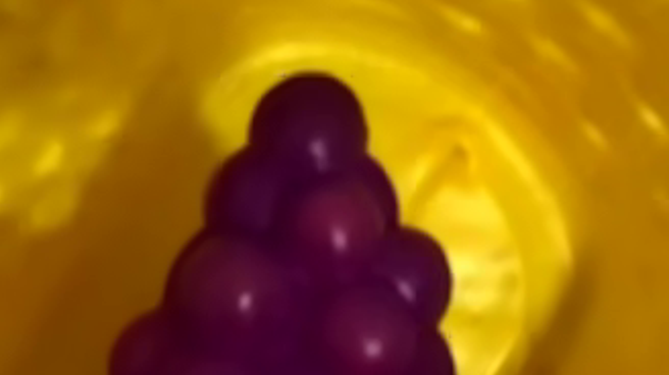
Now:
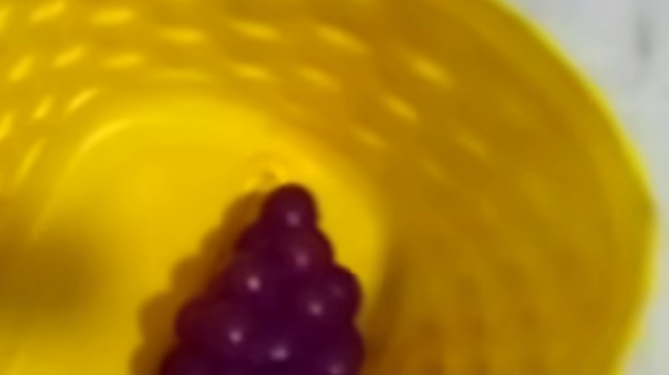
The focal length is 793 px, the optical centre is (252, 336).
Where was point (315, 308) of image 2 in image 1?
moved
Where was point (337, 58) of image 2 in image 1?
[590, 43]
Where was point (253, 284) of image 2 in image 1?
moved
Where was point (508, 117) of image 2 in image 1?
out of view
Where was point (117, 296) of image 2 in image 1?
hidden
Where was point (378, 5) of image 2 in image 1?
out of view
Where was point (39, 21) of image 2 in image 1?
out of view
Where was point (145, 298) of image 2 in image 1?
hidden
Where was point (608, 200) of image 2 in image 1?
out of view
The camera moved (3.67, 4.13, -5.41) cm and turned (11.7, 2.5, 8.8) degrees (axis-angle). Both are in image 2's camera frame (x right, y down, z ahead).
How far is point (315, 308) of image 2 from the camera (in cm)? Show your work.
Same point in image 1: it moved, so can't triangulate
Depth: about 22.8 cm
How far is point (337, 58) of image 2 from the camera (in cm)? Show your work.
Same point in image 1: (590, 43)
Lens distortion: too large to triangulate
Depth: about 23.2 cm
